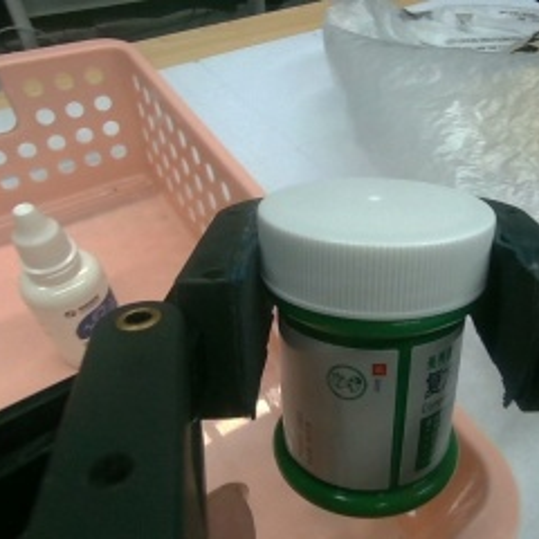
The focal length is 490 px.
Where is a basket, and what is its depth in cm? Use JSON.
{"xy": [111, 156], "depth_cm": 29.1}
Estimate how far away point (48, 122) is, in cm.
26.0
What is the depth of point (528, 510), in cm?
19.9
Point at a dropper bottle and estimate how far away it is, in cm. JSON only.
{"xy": [66, 286], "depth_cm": 18.6}
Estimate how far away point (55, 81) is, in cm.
25.1
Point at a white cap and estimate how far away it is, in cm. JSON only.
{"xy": [376, 241], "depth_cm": 6.5}
